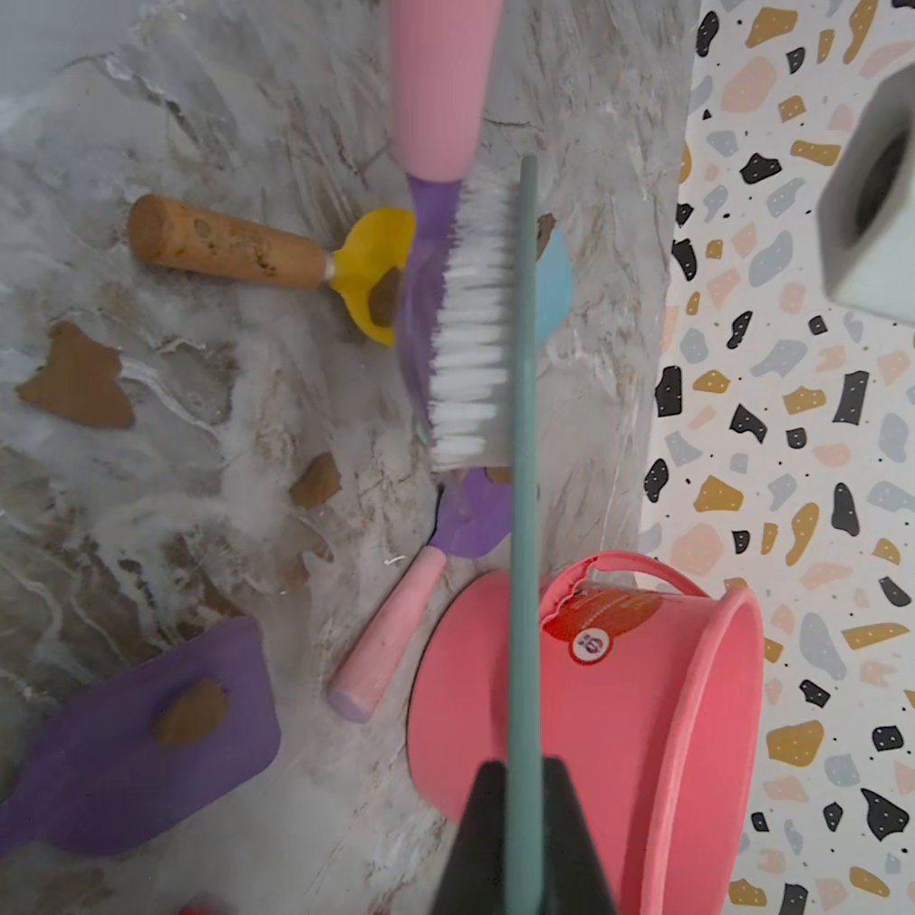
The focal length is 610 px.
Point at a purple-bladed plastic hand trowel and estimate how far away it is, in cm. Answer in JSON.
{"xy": [109, 785], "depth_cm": 23.3}
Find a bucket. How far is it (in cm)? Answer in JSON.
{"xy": [653, 661], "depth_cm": 32.2}
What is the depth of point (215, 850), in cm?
28.3
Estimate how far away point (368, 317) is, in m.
0.320
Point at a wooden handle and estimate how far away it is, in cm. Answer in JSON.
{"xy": [187, 238], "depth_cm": 21.5}
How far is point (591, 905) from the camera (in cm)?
6.6
